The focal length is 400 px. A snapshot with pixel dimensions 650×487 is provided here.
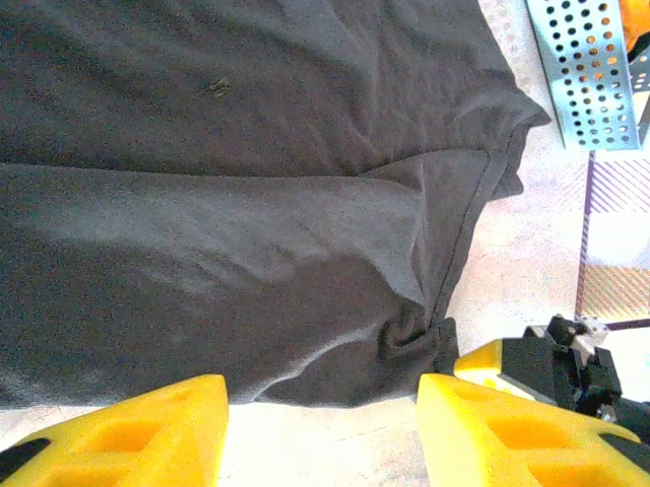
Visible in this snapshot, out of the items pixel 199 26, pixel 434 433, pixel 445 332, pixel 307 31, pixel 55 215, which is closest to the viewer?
pixel 434 433

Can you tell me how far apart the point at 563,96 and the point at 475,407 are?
0.545m

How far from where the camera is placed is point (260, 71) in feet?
0.758

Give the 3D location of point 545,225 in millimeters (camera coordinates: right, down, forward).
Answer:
(298, -25, 521)

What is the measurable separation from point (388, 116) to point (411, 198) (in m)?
0.069

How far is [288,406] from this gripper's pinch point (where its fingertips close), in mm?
183

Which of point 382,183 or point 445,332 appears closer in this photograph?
point 382,183

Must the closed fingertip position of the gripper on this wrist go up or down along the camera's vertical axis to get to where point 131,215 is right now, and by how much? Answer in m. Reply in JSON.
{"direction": "up", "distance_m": 0.049}

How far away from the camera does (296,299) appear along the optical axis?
0.256 meters

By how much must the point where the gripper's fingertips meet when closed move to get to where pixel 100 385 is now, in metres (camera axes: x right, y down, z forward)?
(-0.103, 0.030, 0.092)

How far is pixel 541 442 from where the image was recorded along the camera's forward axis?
69 mm

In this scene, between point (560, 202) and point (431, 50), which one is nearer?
point (431, 50)

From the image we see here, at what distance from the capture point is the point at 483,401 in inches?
2.93

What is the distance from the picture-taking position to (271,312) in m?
0.245

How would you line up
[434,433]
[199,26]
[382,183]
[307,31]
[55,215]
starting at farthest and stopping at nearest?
[382,183]
[307,31]
[199,26]
[55,215]
[434,433]

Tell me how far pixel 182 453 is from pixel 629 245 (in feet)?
2.532

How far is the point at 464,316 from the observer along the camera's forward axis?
0.398 metres

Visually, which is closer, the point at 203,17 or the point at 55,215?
the point at 55,215

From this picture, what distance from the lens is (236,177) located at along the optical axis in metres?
0.224

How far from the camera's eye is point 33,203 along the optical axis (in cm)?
16.5

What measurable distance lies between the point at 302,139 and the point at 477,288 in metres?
0.262

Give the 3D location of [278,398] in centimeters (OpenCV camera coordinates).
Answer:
(-2.6, 9.7, 25.2)

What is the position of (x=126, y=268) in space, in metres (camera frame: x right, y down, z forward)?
(-0.092, 0.011, 0.190)

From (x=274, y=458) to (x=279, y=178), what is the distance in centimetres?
17.8

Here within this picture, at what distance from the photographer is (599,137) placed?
49.9 centimetres

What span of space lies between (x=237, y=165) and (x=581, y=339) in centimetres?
31.0

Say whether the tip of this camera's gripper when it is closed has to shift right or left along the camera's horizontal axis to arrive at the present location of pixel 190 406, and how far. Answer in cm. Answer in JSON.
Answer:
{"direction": "left", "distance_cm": 2.5}
